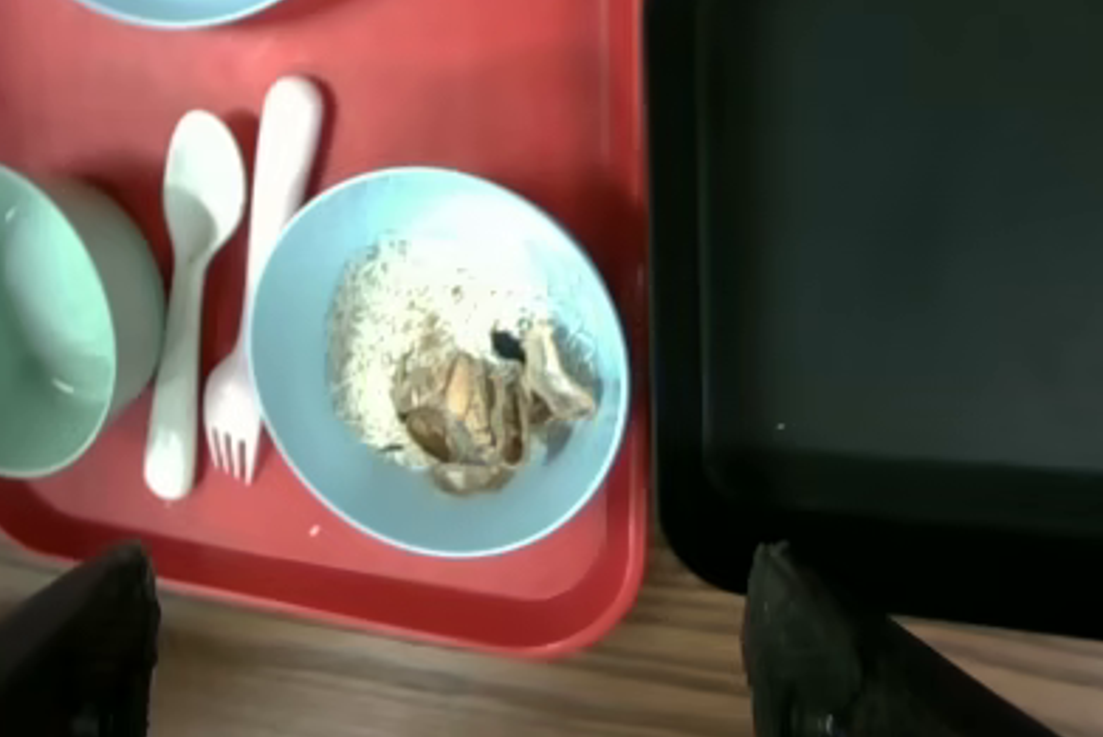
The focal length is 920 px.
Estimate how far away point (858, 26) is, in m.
0.251
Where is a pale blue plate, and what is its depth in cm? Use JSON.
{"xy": [410, 204], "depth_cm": 27.7}
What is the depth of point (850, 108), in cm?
25.5
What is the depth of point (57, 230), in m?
0.367
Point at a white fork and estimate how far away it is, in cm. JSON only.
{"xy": [291, 105], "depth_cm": 31.2}
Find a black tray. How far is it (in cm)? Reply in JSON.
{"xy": [1005, 77], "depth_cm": 24.0}
